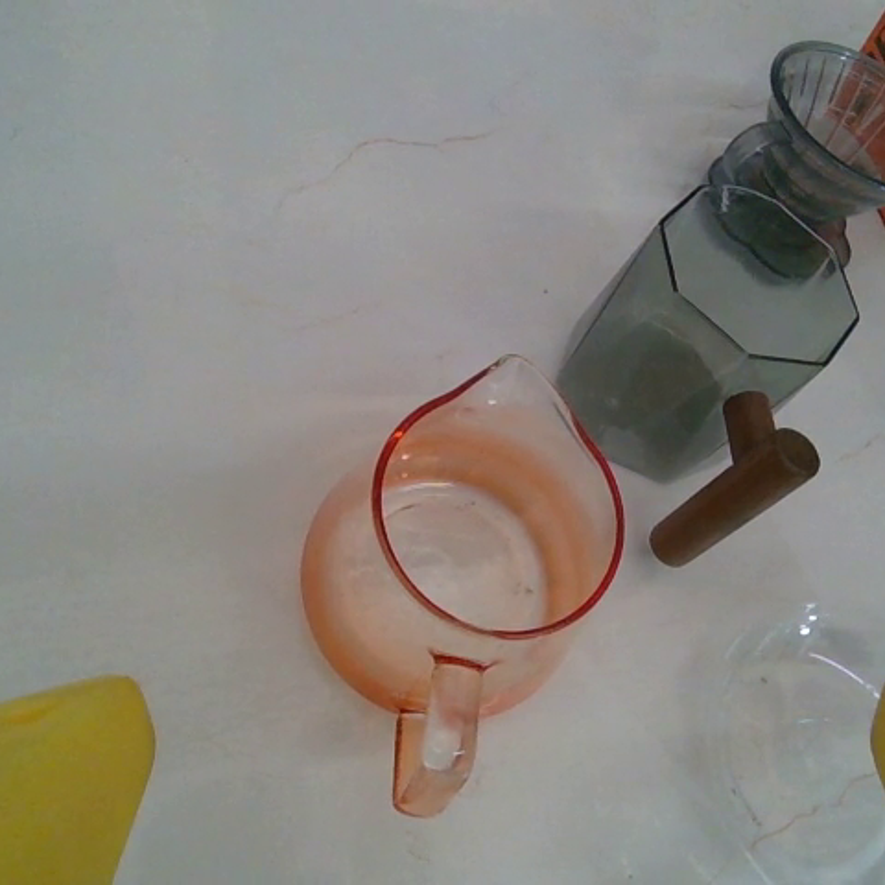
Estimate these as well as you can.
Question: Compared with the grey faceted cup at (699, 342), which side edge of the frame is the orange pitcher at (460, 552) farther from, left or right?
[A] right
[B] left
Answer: [A]

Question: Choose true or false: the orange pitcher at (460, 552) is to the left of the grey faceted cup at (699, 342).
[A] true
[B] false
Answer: [A]

